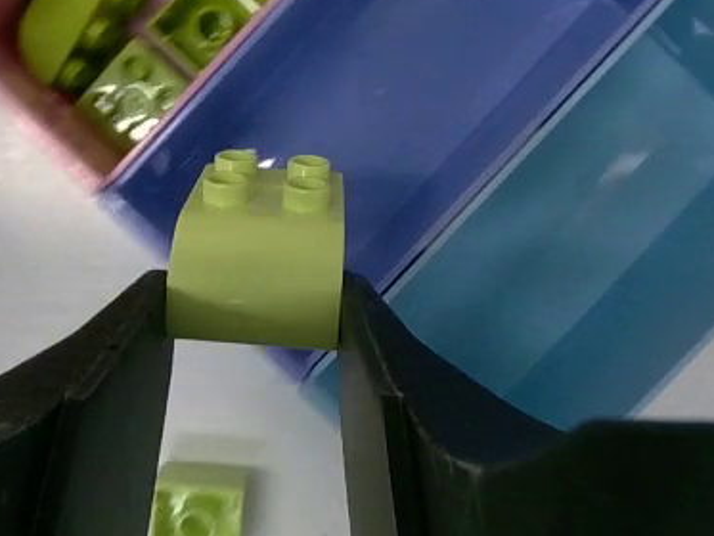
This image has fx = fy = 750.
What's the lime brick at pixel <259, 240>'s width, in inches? Around 1.2in across.
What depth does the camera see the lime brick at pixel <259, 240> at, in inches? I'd say 5.5in.
